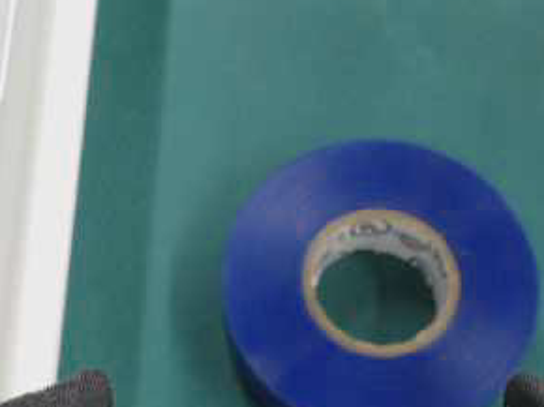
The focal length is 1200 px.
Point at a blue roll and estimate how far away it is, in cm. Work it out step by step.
Pixel: (398, 199)
Endpoints: (224, 295), (537, 295)
Size in the image = 537 - 224 = 313 px
Physical size ≈ 7.3 cm
Distance = focal length * physical size / size in the image = 1200 * 7.3 / 313 = 28.0 cm
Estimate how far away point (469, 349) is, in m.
0.27
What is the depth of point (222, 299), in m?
0.27
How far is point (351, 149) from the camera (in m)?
0.29
